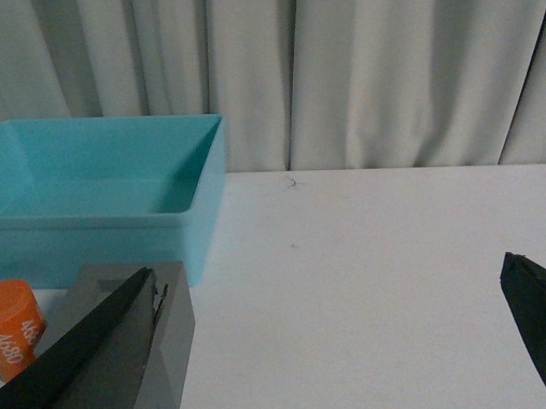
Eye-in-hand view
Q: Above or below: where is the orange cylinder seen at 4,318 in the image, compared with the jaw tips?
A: below
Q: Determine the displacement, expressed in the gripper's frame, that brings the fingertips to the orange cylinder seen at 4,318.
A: 0.222 m left, 0.195 m down, 0.156 m forward
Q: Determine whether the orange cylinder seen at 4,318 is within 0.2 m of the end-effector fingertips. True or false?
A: false
